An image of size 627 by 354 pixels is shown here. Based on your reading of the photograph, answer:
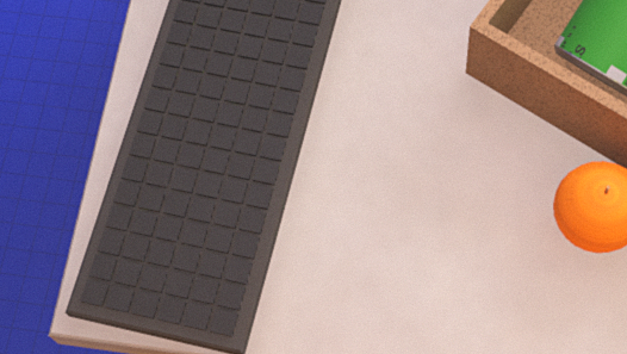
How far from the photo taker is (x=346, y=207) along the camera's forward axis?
2.897ft

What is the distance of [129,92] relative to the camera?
36.62 inches

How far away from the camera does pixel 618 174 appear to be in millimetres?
819

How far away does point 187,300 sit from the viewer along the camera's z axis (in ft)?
2.797

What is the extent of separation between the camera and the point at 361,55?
0.926 m

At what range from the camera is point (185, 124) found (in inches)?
35.36

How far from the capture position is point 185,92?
35.77 inches

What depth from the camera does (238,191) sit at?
876 mm
